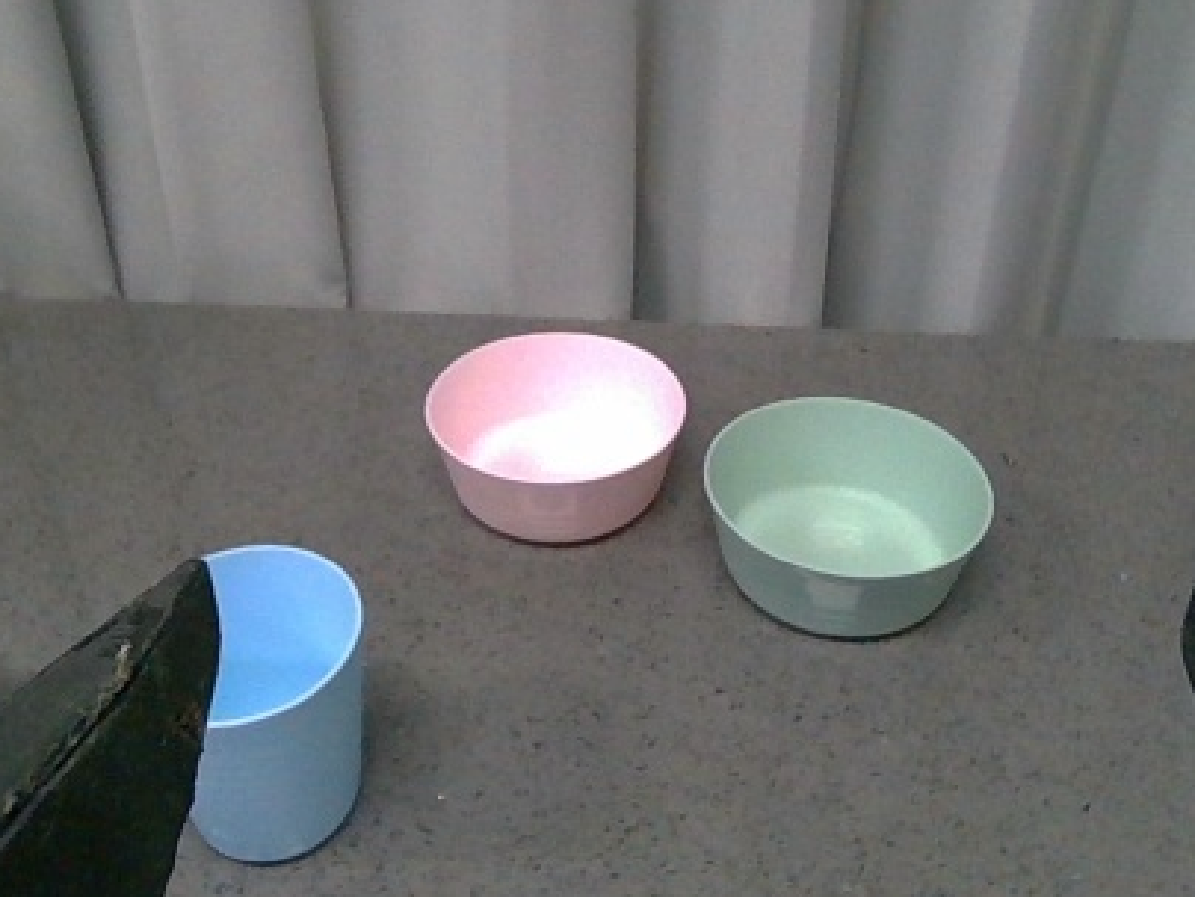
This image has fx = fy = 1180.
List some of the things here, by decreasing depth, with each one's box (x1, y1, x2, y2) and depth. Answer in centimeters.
- pink bowl: [426, 332, 686, 542], 59.0 cm
- green bowl: [704, 397, 994, 639], 53.4 cm
- light blue cup: [192, 545, 364, 864], 35.9 cm

